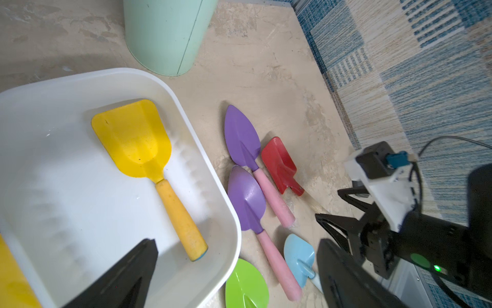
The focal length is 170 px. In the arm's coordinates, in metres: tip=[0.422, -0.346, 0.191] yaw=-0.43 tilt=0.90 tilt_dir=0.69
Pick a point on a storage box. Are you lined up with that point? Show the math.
Storage box: pixel (67, 186)
Spot straight below the gripper: (182, 226)
Gap right in the image ~ -0.122 m
Gap up in the image ~ 0.040 m
Image right, in the arm's axes = (cos(yaw), sin(yaw)) = (cos(-0.43), sin(-0.43)) = (0.909, -0.417)
Image up, in the arm's axes = (-sin(yaw), cos(yaw)) = (0.417, 0.909)
Move = gap right * image right + gap up * image up = -0.122 * (0.909, -0.417) + 0.040 * (0.417, 0.909) = (-0.094, 0.087) m
Goal = tip + move = (0.422, -0.346) + (-0.094, 0.087) = (0.328, -0.259) m
Length of the move = sqrt((-0.094)**2 + 0.087**2) = 0.128 m
Lined up (within 0.02 m)? 0.128 >= 0.02, so no
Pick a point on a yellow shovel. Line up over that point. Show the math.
Yellow shovel: pixel (133, 139)
Spot straight below the gripper: (182, 226)
Gap right in the image ~ -0.067 m
Gap up in the image ~ 0.096 m
Image right, in the arm's axes = (cos(yaw), sin(yaw)) = (cos(-0.43), sin(-0.43)) = (0.909, -0.417)
Image up, in the arm's axes = (-sin(yaw), cos(yaw)) = (0.417, 0.909)
Move = gap right * image right + gap up * image up = -0.067 * (0.909, -0.417) + 0.096 * (0.417, 0.909) = (-0.021, 0.115) m
Goal = tip + move = (0.422, -0.346) + (-0.021, 0.115) = (0.401, -0.231) m
Length of the move = sqrt((-0.021)**2 + 0.115**2) = 0.117 m
Lined up before the move (within 0.02 m)? 0.117 >= 0.02, so no
